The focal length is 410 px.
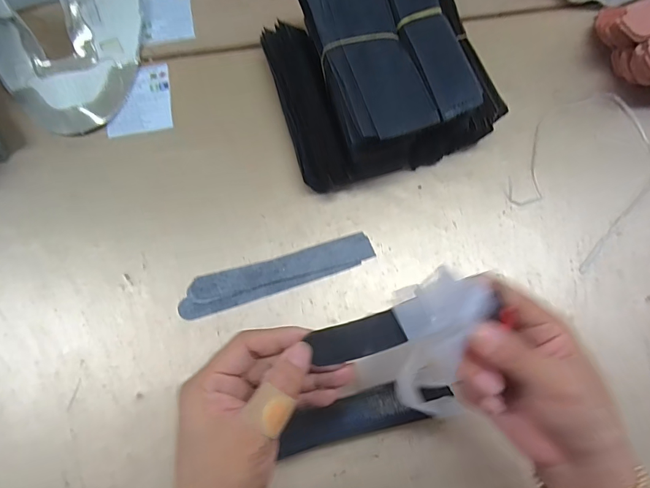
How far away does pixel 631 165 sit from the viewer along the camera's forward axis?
0.422 meters

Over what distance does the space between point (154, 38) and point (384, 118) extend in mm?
310

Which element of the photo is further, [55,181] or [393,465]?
[55,181]

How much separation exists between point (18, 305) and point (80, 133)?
0.188m

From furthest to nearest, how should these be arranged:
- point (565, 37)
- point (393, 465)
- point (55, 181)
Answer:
1. point (565, 37)
2. point (55, 181)
3. point (393, 465)

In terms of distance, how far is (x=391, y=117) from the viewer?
342 millimetres

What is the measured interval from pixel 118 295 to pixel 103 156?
15.7 centimetres

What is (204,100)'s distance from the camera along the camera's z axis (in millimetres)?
458

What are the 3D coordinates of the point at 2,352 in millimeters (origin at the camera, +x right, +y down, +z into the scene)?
(-297, 100, 373)

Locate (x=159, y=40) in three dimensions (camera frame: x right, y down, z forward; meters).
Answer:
(-0.193, -0.238, 0.472)

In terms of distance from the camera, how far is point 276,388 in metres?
0.213

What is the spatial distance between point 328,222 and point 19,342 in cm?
31.2

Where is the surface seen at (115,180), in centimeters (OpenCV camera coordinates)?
(-22.2, -6.7, 43.0)

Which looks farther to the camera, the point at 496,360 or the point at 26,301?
the point at 26,301

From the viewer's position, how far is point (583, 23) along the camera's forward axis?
471 mm

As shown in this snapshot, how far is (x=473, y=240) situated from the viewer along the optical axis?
403 mm

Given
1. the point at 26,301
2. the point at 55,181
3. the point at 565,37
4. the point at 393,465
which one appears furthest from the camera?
the point at 565,37

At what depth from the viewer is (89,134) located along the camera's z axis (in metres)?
0.442

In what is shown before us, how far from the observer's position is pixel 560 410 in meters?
0.231

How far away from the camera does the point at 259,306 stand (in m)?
0.386

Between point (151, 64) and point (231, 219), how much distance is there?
215mm

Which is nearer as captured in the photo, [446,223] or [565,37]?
[446,223]

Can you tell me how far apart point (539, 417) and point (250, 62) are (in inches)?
17.30
